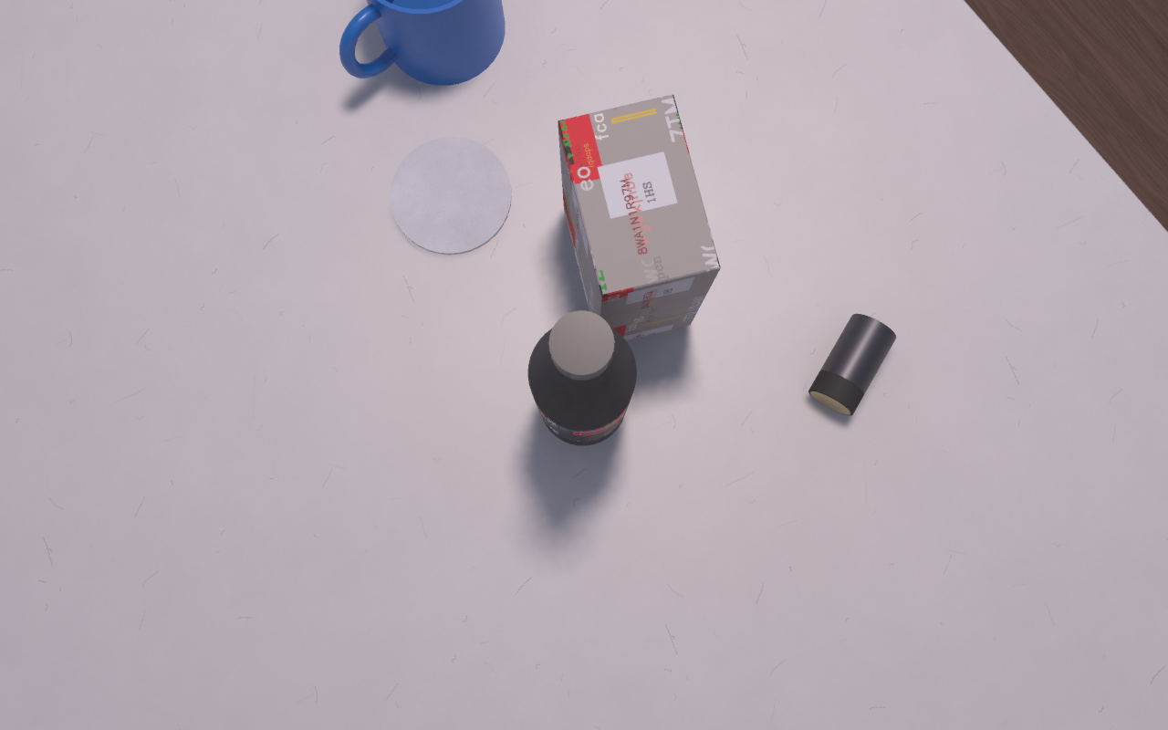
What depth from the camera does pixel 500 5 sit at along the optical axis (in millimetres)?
689

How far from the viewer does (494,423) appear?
2.245 feet

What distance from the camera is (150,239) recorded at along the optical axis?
70.5 centimetres

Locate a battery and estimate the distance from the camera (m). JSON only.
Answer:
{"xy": [852, 364], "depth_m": 0.657}

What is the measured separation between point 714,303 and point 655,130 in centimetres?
17.9

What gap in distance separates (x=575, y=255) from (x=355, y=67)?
0.632 ft

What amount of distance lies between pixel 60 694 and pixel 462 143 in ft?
1.499

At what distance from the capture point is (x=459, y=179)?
27.84 inches

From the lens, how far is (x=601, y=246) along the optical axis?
21.21 inches

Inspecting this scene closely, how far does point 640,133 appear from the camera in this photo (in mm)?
549

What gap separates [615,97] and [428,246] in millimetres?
173

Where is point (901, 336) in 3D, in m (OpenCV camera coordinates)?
(0.220, -0.020, 0.693)

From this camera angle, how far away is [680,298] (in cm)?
59.4

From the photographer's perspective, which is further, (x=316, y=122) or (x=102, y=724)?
(x=316, y=122)

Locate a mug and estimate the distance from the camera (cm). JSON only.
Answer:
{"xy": [428, 38], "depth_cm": 65.2}

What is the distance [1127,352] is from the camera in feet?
2.267

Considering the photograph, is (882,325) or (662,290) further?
(882,325)

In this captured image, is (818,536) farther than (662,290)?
Yes

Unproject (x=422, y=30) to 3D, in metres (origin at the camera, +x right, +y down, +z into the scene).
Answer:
(-0.104, -0.214, 0.641)
